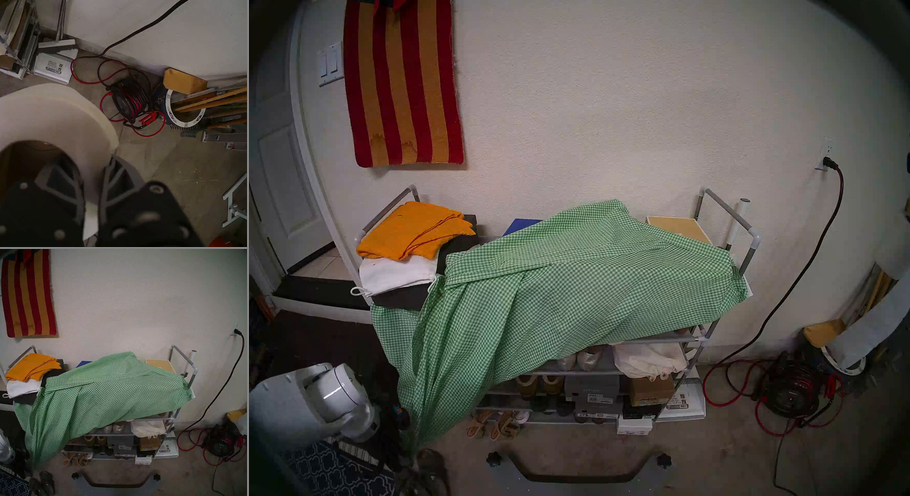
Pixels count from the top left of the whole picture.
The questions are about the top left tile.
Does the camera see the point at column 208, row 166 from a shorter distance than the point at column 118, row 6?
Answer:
no
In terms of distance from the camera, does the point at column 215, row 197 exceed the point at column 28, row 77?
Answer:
yes
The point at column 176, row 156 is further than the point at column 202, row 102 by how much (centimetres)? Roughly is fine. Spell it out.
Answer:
forty-six centimetres
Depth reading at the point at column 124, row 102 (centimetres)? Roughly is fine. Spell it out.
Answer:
one hundred eighteen centimetres
